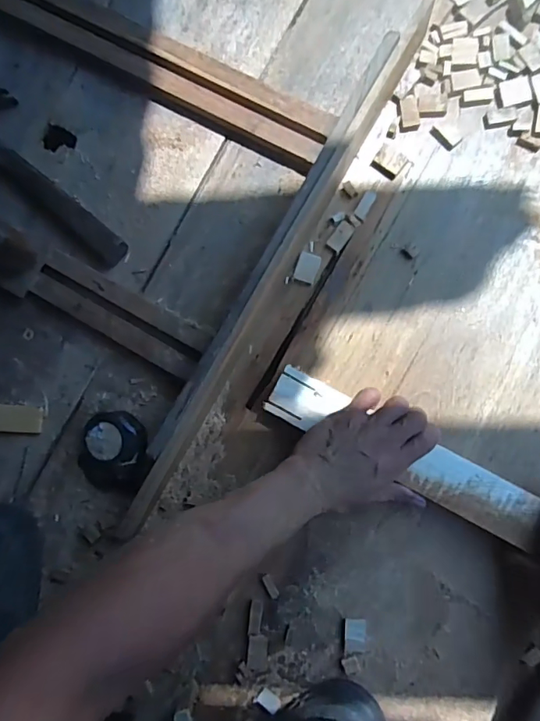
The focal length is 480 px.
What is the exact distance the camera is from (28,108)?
1.974 feet

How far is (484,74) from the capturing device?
533 millimetres

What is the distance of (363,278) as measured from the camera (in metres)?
0.525

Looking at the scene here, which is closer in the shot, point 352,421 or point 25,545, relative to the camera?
point 352,421

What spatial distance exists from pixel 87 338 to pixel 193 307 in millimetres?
128

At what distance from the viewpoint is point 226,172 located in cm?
56.2

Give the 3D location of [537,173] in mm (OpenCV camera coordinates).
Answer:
(289, -201, 516)

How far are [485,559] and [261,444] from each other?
256 mm

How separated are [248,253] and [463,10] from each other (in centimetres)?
36.3

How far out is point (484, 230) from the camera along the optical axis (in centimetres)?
51.8

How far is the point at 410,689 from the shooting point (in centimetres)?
46.3

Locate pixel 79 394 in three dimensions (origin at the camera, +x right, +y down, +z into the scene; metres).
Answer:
(-0.216, 0.040, 0.551)

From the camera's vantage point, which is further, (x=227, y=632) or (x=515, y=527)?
(x=227, y=632)

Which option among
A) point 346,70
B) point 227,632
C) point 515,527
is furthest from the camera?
point 346,70

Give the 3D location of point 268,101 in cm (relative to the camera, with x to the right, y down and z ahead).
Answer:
(-0.1, -28.7, 54.7)

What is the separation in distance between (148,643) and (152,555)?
51 mm

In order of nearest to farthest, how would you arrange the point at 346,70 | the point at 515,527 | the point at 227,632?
the point at 515,527 < the point at 227,632 < the point at 346,70

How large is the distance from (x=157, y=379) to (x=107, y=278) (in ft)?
0.426

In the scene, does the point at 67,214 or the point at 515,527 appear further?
the point at 67,214

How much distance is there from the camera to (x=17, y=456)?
553 millimetres

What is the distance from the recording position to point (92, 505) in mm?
532

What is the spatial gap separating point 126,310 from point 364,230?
27.8cm

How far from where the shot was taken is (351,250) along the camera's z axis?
1.735ft
